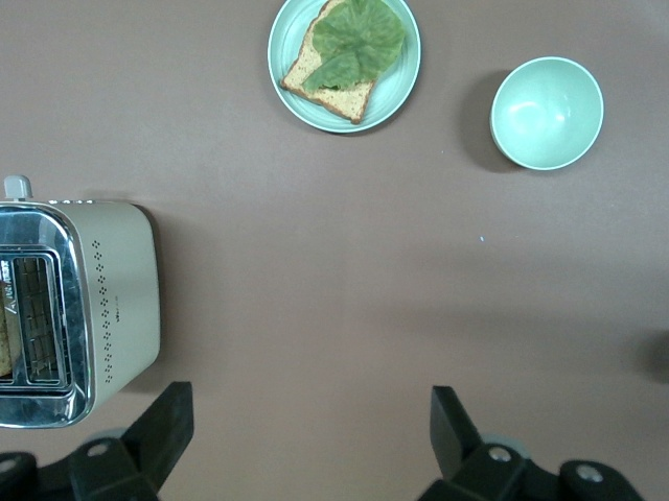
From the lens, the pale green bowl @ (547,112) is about 21.0 inches away.
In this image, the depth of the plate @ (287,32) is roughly 21.1 inches.
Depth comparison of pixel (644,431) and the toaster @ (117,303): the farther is pixel (644,431).
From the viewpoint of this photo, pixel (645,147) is 21.4 inches away.
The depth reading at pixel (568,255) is 22.4 inches.
